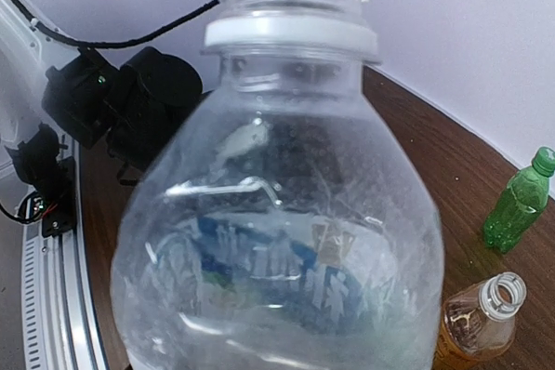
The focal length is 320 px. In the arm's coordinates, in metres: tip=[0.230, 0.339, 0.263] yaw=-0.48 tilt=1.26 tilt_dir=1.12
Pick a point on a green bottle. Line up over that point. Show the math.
Green bottle: at (521, 204)
Spot straight below the gripper: below the image
Gap right in the image ≈ 0.282 m
Gap up in the image ≈ 0.150 m
Image right, in the arm's axes = (cos(yaw), sin(yaw)) = (cos(-0.48), sin(-0.48)) = (0.887, -0.462)
Image up, in the arm's axes = (-sin(yaw), cos(yaw)) = (0.462, 0.887)
Move = gap right × image right + gap up × image up = 0.282 × (0.887, -0.462) + 0.150 × (0.462, 0.887) = (0.319, 0.003) m
New position = tip + move = (0.230, 0.339) + (0.319, 0.003) = (0.549, 0.342) m
Length of the move = √(0.319² + 0.003²) = 0.319 m
Already lined up (within 0.02 m)? 0.319 ≥ 0.02, so no
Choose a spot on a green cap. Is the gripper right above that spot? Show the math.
Green cap: at (542, 165)
Spot straight below the gripper: below the image
Gap right in the image ≈ 0.293 m
Gap up in the image ≈ 0.158 m
Image right, in the arm's axes = (cos(yaw), sin(yaw)) = (cos(-0.48), sin(-0.48)) = (0.887, -0.462)
Image up, in the arm's axes = (-sin(yaw), cos(yaw)) = (0.462, 0.887)
Move = gap right × image right + gap up × image up = 0.293 × (0.887, -0.462) + 0.158 × (0.462, 0.887) = (0.333, 0.005) m
New position = tip + move = (0.230, 0.339) + (0.333, 0.005) = (0.563, 0.344) m
Length of the move = √(0.333² + 0.005²) = 0.333 m
Lined up (within 0.02 m)? 0.333 ≥ 0.02, so no
